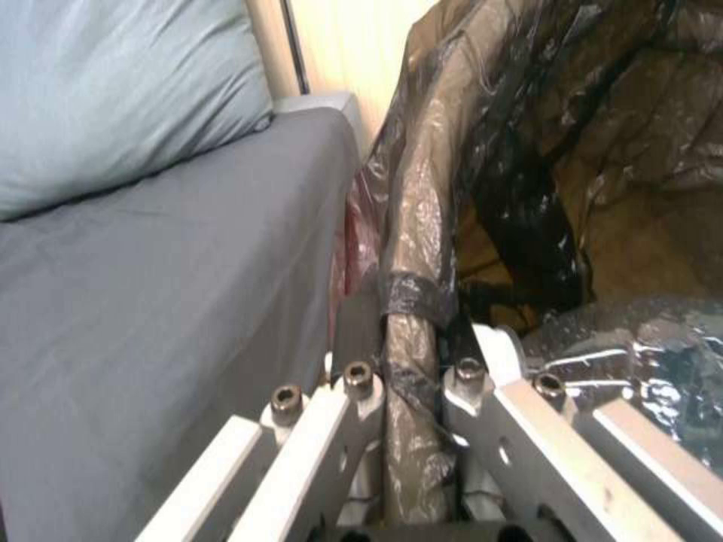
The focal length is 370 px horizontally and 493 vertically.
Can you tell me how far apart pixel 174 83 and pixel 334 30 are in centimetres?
34.6

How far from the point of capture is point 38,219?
2.365 ft

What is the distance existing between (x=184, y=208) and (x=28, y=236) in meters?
0.325

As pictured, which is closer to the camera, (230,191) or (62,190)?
(230,191)

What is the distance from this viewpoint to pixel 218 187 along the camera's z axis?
2.053 ft

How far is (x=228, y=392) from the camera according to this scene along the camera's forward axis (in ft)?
1.309

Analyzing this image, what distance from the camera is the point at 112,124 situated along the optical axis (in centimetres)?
69.0

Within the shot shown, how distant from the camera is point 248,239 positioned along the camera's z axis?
494mm

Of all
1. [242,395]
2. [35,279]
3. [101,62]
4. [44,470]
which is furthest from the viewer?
[101,62]

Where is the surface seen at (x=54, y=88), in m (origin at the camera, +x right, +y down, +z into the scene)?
(-0.576, -0.271, 0.696)

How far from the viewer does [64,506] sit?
11.33 inches

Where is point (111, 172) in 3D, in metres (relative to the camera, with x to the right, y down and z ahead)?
(-0.479, -0.155, 0.714)

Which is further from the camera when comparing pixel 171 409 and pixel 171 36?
pixel 171 36

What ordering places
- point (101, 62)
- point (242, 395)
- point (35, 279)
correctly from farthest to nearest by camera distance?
point (101, 62), point (35, 279), point (242, 395)

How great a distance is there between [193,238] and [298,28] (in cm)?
50.1

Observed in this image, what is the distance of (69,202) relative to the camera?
29.22 inches

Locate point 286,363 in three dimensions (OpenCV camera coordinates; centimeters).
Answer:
(-9.9, 8.6, 50.6)

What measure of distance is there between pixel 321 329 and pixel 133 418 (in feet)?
1.007

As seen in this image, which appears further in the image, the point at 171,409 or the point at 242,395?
the point at 242,395

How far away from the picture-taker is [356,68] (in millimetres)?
852

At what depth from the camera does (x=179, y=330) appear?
0.395 metres

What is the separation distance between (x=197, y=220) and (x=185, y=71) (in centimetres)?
28.1

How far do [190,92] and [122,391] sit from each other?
49.8 cm
